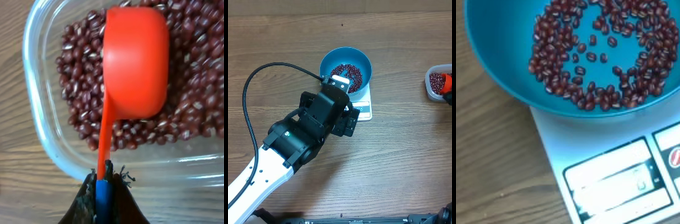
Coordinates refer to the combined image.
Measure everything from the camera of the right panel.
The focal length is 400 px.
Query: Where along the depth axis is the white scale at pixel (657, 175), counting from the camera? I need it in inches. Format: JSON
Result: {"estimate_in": 11.5}
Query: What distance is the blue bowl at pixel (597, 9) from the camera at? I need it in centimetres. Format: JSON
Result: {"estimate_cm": 32.1}
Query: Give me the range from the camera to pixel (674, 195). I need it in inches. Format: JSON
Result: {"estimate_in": 11.3}
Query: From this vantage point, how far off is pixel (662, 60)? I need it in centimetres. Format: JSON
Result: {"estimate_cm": 29.6}
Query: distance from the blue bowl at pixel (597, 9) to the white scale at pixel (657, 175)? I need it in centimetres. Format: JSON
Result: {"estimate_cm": 13.8}
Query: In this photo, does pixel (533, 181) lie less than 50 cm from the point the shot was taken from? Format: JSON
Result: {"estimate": true}
